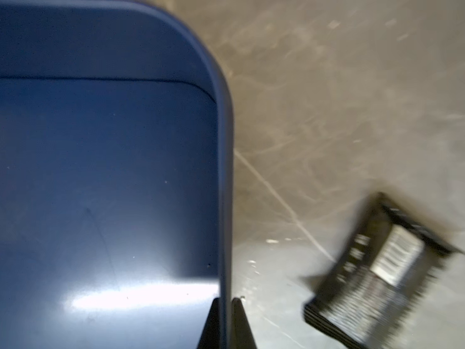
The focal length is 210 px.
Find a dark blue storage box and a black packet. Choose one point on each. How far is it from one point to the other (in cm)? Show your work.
Dark blue storage box: at (75, 116), depth ≈ 11.8 cm
Black packet: at (394, 256), depth ≈ 11.1 cm
Gap across the image ≈ 18.7 cm
Depth gap = 11.8 − 11.1 = 0.7 cm
Total distance = √(gap across the image² + depth gap²) = √(18.7² + 0.7²) = 18.7 cm
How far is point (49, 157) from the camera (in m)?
0.121
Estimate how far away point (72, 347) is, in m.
0.136
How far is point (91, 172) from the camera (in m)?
0.122
